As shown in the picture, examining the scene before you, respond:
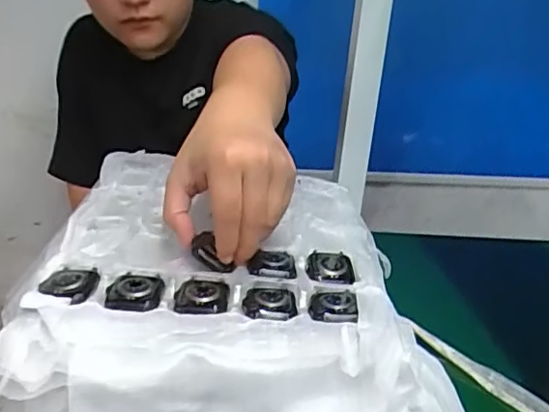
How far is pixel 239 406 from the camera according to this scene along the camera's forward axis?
1.294 feet

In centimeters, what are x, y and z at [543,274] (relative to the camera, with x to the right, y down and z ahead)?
(44.1, 11.2, 96.1)

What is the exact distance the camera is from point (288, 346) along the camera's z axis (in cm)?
39.4

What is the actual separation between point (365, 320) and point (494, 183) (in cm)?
115.8

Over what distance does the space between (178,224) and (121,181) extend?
0.17 metres

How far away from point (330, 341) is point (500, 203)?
121.1 cm

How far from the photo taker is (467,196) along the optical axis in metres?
1.46

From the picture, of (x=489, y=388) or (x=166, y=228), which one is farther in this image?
(x=489, y=388)

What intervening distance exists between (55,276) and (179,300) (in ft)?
0.30

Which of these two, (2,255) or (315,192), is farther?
(2,255)

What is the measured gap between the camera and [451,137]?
4.779 feet

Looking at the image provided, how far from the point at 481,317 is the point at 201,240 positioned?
708mm

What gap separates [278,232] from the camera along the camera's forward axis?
50.6 cm

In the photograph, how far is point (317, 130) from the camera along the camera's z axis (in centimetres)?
114.2

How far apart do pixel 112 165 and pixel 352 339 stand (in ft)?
1.22

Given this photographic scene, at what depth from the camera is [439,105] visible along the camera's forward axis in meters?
1.39

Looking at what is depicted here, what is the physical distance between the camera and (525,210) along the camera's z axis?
1482 millimetres

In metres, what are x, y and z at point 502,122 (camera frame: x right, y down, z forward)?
(0.597, -0.219, 1.538)

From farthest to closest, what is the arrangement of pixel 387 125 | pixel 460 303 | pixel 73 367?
pixel 387 125, pixel 460 303, pixel 73 367

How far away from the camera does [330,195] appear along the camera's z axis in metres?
0.60

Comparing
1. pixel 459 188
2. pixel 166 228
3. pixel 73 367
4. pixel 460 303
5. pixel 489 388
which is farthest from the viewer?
pixel 459 188

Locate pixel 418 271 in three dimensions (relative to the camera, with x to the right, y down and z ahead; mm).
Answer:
(232, 105, 946)

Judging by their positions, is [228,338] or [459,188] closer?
[228,338]
